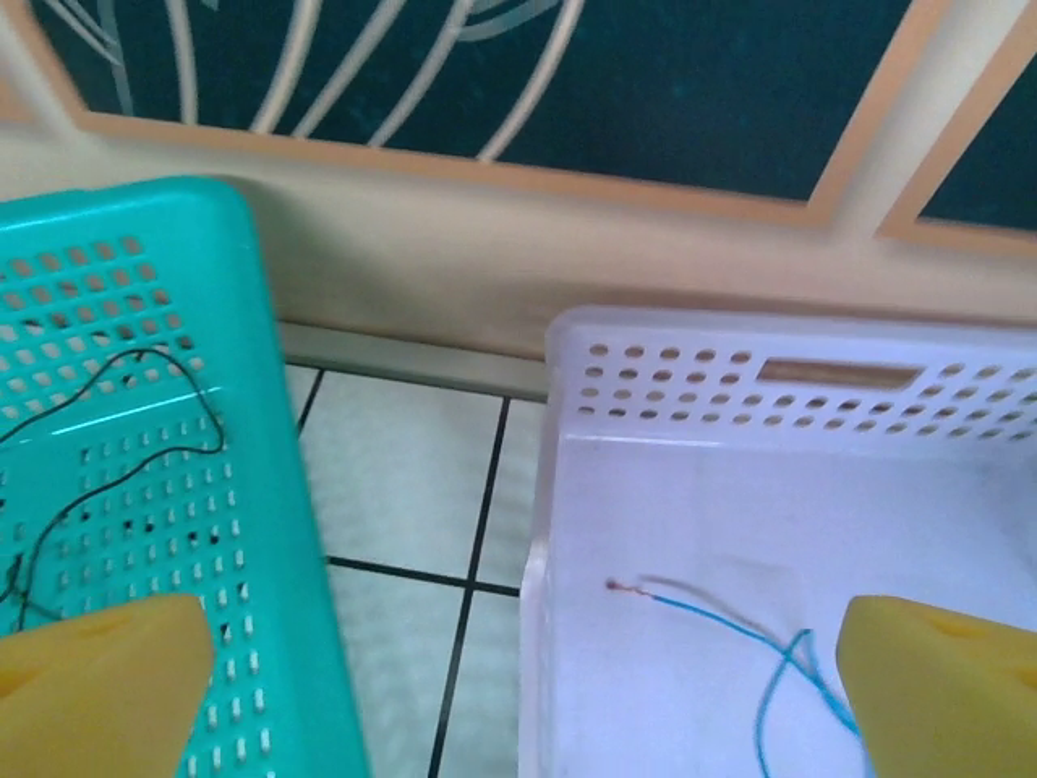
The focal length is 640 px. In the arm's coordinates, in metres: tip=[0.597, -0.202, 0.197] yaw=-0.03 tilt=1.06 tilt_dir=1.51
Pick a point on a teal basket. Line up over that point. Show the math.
Teal basket: pixel (146, 324)
Spot straight below the gripper: (494, 751)
Offset right in the image: about -0.168 m
Offset up in the image: about 0.169 m
Image right, in the arm's axes = (cos(yaw), sin(yaw)) = (cos(-0.03), sin(-0.03)) = (1.000, -0.030)
Image up, in the arm's axes = (-sin(yaw), cos(yaw)) = (0.030, 1.000)
Move = offset right * image right + offset up * image up = -0.168 * (1.000, -0.030) + 0.169 * (0.030, 1.000) = (-0.163, 0.174) m
New position = tip + move = (0.597, -0.202) + (-0.163, 0.174) = (0.434, -0.028) m
Length of the move = sqrt((-0.163)^2 + 0.174^2) = 0.238 m
Lined up already (within 0.02 m)? 0.238 >= 0.02, so no
